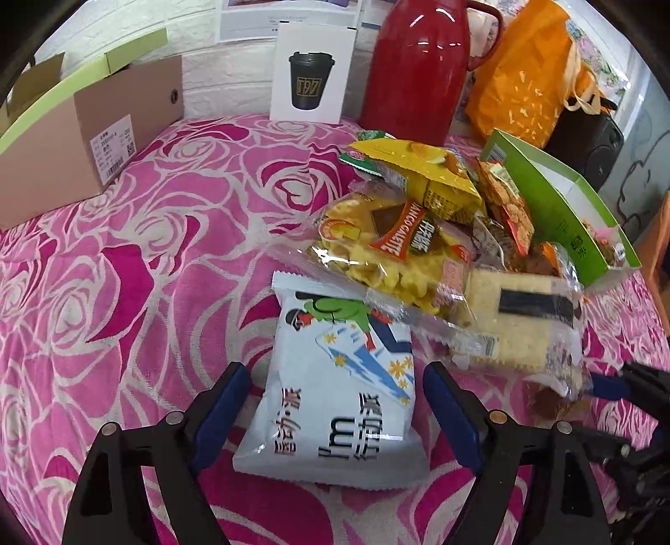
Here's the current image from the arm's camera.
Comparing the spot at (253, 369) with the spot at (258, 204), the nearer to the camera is the spot at (253, 369).
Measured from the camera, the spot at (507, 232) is 162 mm away.
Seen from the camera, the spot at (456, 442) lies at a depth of 73 mm.
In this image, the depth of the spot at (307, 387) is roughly 92 mm.
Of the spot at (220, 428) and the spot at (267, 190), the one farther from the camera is the spot at (267, 190).
